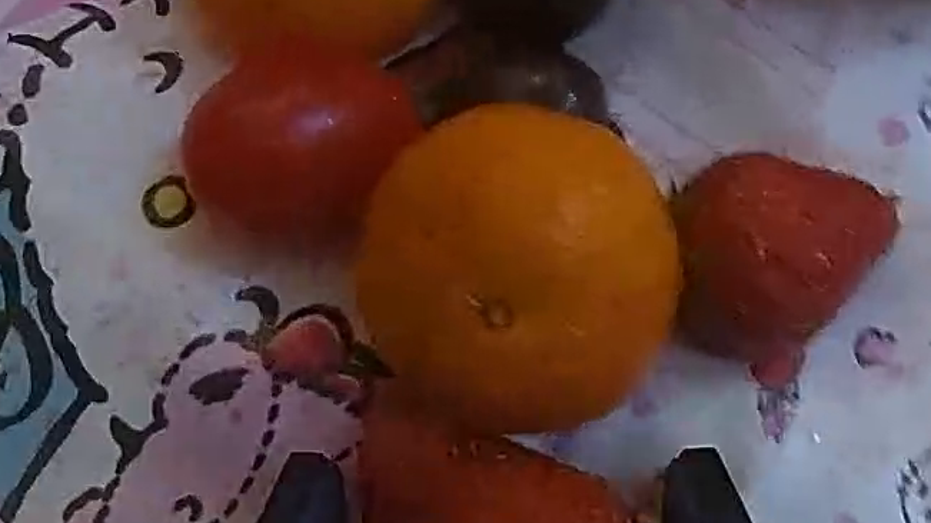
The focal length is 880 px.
**Question:** Can you estimate how wide the orange fruit at x=519, y=265 actually is?
Options: 66 millimetres | 40 millimetres | 176 millimetres | 107 millimetres
**Answer:** 40 millimetres

**Question:** What's the camera depth reading for the strawberry at x=781, y=239?
Options: 116 millimetres | 223 millimetres
**Answer:** 116 millimetres

**Question:** how far apart the orange fruit at x=519, y=265 and the strawberry at x=781, y=239
Options: 60 millimetres | 38 millimetres
**Answer:** 38 millimetres

**Question:** Compute the depth of the orange fruit at x=519, y=265 in camera coordinates.
Options: 47 millimetres | 102 millimetres | 21 millimetres
**Answer:** 102 millimetres

